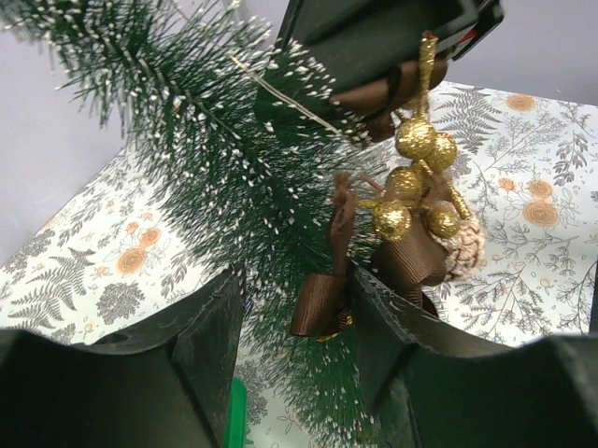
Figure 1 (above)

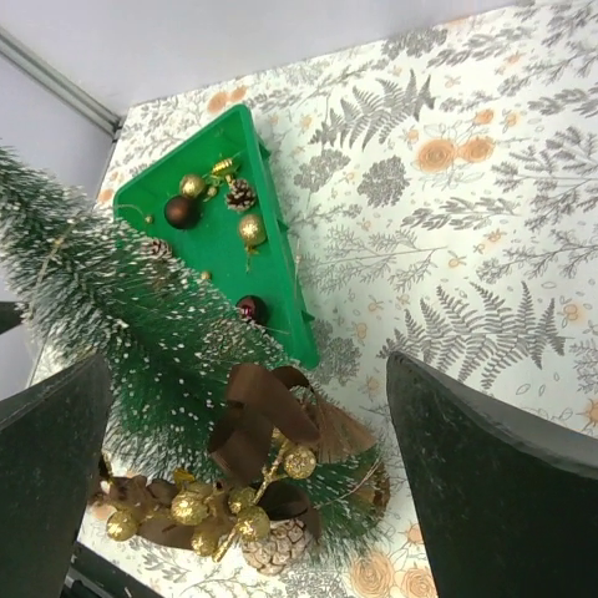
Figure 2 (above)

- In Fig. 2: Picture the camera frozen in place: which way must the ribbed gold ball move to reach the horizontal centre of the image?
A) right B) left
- A)
